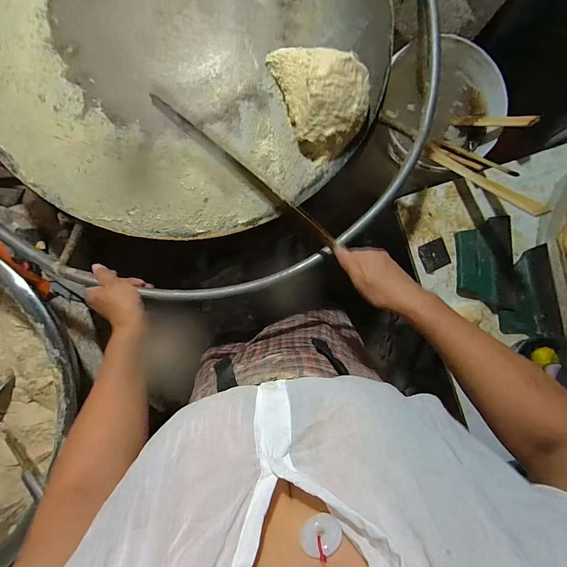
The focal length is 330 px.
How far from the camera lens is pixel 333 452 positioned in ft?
0.722

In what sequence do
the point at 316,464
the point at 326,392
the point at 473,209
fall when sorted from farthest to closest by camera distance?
1. the point at 473,209
2. the point at 326,392
3. the point at 316,464

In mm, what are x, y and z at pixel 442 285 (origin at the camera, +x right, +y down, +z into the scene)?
(337, 5, 693)

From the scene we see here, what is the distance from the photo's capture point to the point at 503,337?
27.84 inches

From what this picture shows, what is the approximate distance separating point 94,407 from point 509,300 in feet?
2.550

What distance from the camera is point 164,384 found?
1.229 m

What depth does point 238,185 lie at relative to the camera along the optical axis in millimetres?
485

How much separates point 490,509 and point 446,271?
578mm

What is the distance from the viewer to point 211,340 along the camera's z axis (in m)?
1.307

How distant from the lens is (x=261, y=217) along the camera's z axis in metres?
0.490

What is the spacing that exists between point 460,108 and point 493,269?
402 mm

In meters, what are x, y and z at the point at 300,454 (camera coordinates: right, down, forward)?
(0.012, 0.118, 0.225)

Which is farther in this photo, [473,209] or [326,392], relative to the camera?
[473,209]

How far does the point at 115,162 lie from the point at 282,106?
0.257 m

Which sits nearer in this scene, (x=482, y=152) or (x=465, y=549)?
(x=465, y=549)

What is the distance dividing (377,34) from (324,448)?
572 mm

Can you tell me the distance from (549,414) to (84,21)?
0.744 meters

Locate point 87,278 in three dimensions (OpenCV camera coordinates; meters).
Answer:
(-0.301, -0.008, 0.502)

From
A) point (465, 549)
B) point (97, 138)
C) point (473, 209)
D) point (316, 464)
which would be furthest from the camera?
point (473, 209)

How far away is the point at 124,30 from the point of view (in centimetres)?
46.6

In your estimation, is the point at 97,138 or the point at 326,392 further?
the point at 97,138

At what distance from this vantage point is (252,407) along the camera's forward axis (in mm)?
256

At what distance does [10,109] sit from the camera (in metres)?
0.462
